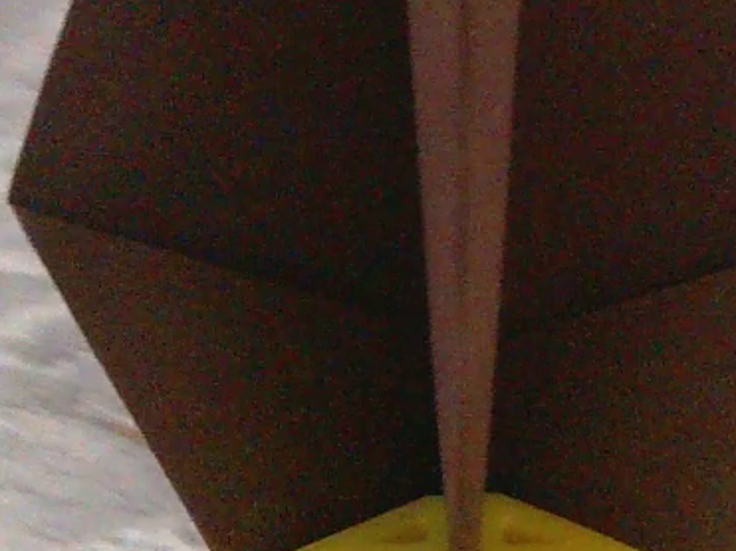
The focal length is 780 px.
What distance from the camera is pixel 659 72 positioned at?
0.077 m

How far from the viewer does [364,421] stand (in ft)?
0.275

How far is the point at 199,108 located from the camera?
0.270 ft

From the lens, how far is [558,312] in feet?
0.264

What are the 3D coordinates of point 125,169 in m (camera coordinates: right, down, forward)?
(-0.025, -0.011, 0.083)

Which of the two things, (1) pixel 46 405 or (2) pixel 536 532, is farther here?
(1) pixel 46 405

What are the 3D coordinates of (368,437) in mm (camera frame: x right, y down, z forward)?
(0, 17, 84)

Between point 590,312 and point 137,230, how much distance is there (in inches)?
1.89

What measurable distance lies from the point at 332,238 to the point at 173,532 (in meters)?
0.061

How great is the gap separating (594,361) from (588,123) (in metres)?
0.025

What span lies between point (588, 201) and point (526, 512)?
0.112 ft

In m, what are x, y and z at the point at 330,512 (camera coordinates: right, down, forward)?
(-0.004, 0.026, 0.088)

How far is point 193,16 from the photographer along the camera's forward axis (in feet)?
0.267

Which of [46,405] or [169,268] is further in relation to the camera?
[46,405]

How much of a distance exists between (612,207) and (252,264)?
38 mm

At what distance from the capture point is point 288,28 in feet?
0.264

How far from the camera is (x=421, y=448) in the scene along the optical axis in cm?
8.3

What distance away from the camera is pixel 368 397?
0.273ft

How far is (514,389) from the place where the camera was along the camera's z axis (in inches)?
3.21

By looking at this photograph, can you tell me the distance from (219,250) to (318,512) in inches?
1.21

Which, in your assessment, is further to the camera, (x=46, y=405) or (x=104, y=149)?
(x=46, y=405)
